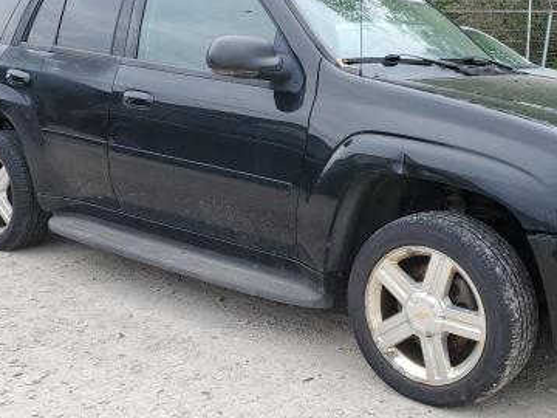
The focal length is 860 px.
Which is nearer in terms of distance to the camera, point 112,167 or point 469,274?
point 469,274

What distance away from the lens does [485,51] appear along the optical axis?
472 cm

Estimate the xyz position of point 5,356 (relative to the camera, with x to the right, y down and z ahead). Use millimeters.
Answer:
(-1175, 637, 3896)

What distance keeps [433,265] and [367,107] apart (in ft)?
2.29

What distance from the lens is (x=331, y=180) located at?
3.51m

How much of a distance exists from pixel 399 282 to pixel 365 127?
0.63 m

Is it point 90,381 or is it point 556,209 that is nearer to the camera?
point 556,209

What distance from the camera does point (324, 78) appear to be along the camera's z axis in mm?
3624

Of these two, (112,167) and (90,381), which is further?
(112,167)

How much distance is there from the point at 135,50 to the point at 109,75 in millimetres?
191

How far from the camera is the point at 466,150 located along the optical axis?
10.4 ft

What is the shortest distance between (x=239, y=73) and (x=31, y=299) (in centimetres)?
179

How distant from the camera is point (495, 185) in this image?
307 cm

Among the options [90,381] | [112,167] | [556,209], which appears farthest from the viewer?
[112,167]

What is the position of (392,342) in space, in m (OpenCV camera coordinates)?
(0.45, 0.53, 3.44)

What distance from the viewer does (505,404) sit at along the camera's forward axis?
3.41m

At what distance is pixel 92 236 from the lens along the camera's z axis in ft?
15.1

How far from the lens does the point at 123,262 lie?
17.3 ft

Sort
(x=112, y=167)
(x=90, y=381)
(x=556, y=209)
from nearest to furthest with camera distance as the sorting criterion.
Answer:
(x=556, y=209)
(x=90, y=381)
(x=112, y=167)

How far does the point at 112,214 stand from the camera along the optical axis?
15.1ft

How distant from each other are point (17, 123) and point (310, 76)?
2.10 meters

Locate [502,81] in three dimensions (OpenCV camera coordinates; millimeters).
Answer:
(1020, -583, 3866)

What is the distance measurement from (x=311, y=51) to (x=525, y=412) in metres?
1.73
